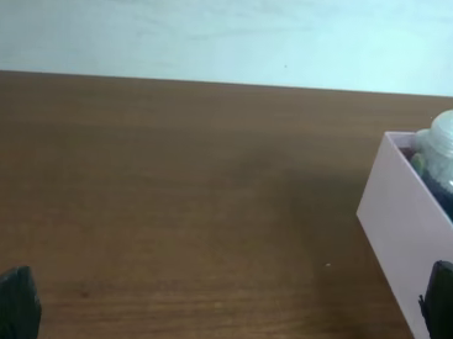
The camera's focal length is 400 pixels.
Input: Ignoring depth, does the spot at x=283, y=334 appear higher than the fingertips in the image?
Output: no
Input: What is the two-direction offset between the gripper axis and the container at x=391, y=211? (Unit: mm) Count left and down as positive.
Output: [-125, 117]
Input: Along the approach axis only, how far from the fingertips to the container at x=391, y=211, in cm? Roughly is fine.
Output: 19
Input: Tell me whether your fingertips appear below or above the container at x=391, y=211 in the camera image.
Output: below
